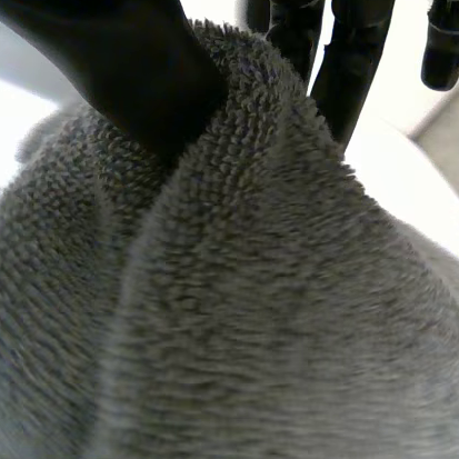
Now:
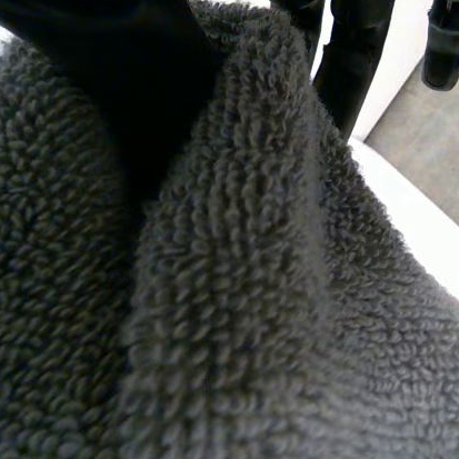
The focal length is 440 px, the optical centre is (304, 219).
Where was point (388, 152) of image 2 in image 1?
[431, 150]
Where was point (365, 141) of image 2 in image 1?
[414, 137]
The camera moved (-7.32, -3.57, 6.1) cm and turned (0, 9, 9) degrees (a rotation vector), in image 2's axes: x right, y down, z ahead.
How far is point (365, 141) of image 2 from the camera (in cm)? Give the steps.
In image 1: (414, 137)
Lens distortion: small
Without the rotation = (414, 137) rotated by (0, -9, -9) degrees = (329, 128)
Parallax in x = 329 - 365 = -36 px
Pixels from centre = 329 - 304 = 25 px
Depth = (focal length · move right - pixels from centre · move ahead) / parallax = (440 · (-7.32) - 25 · 6.1) / (-36) = (-3220.8 - 152.5) / (-36) = -3373.3 / (-36) = 93.7 cm
